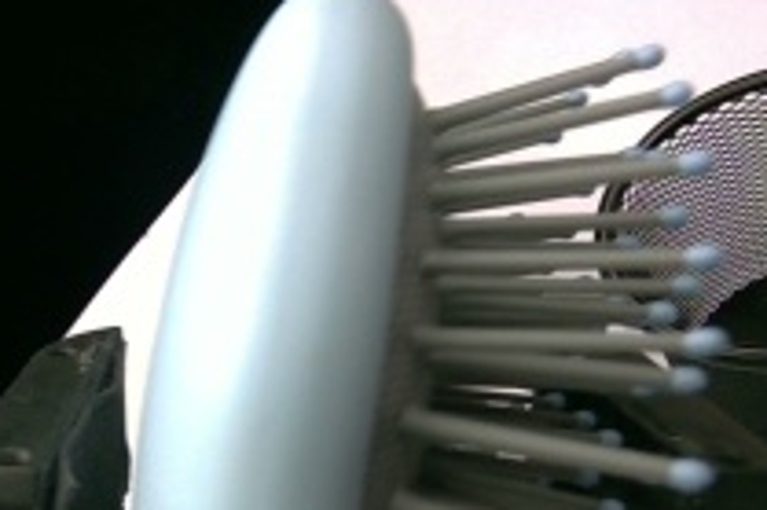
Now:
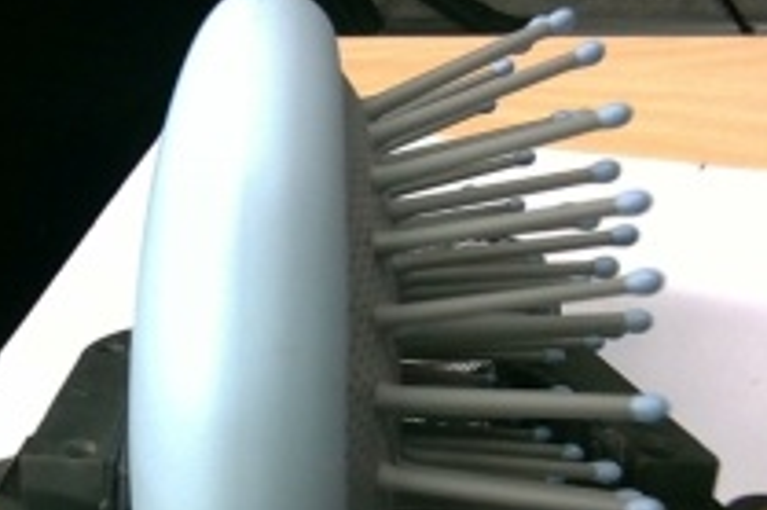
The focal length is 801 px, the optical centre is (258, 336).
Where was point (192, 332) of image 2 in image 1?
moved
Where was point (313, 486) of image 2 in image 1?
moved
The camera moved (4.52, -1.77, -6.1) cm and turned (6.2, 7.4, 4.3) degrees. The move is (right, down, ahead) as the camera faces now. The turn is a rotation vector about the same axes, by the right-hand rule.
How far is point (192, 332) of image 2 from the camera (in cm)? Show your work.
Match in image 1: it moved, so can't triangulate
Estimated depth ≈ 6.1 cm
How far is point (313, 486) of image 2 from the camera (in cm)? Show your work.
Match in image 1: it moved, so can't triangulate
Estimated depth ≈ 6.0 cm
